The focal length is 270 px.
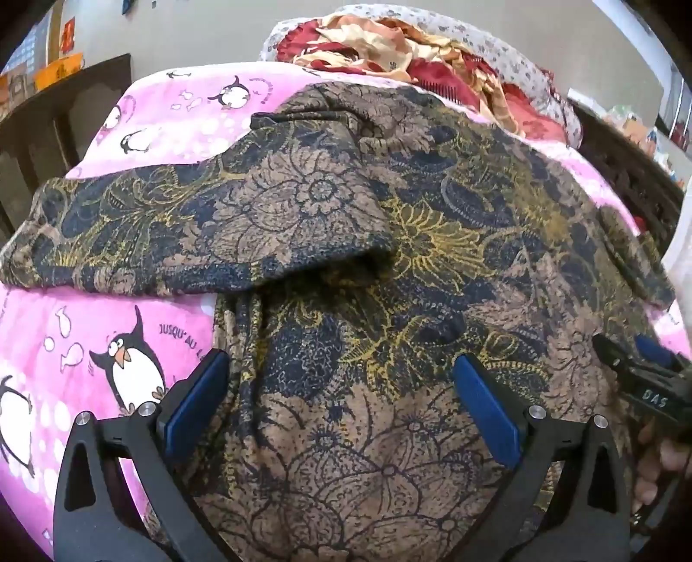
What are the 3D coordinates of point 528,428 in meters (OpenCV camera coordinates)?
(0.055, 0.043, 0.056)

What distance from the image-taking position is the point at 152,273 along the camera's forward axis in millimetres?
113

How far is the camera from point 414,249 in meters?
0.16

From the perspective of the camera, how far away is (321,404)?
0.334 ft

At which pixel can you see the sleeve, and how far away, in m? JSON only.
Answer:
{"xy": [207, 233], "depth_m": 0.133}

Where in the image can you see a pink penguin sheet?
(108, 311)

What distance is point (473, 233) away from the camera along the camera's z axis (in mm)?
175

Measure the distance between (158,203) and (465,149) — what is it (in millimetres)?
280

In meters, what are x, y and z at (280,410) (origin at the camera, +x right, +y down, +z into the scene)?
(-0.024, 0.050, 0.096)

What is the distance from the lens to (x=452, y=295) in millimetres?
142

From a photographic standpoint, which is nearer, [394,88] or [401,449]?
[401,449]

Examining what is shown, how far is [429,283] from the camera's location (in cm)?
14.5

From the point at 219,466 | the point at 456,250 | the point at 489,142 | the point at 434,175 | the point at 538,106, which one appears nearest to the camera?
the point at 219,466

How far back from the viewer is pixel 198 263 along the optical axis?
121 mm

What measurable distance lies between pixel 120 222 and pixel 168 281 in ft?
0.25

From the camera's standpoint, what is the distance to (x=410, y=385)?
0.11 m

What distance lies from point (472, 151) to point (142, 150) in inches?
13.08

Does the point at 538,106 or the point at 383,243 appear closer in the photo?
the point at 383,243

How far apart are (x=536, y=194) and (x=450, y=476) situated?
11.27 inches
